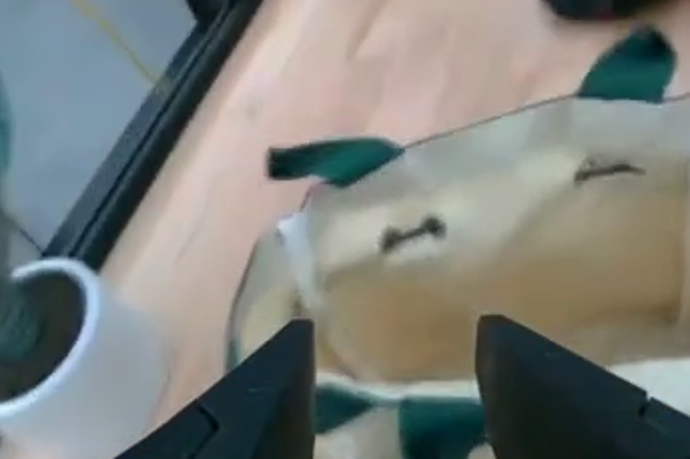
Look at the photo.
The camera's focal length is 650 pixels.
Q: How far ahead along the tool axis is the gardening bag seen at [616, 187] from the TCP?
A: 11.8 cm
Q: Side of the gardening bag with respect to the end effector: left or right?
A: right
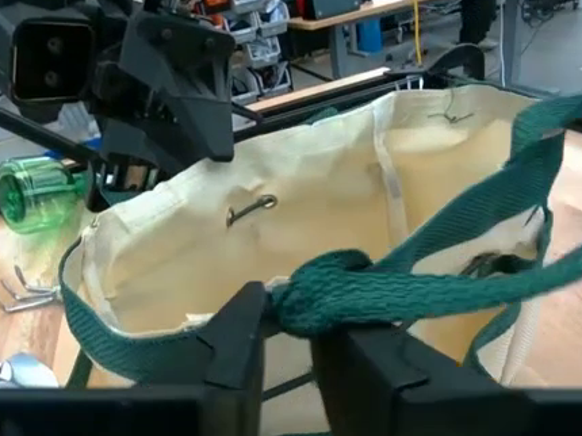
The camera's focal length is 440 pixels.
Q: How far ahead along the tool axis is the gardening bag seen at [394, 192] from the TCP?
A: 10.7 cm
Q: Side of the gardening bag with respect to the end effector: left or right?
A: right
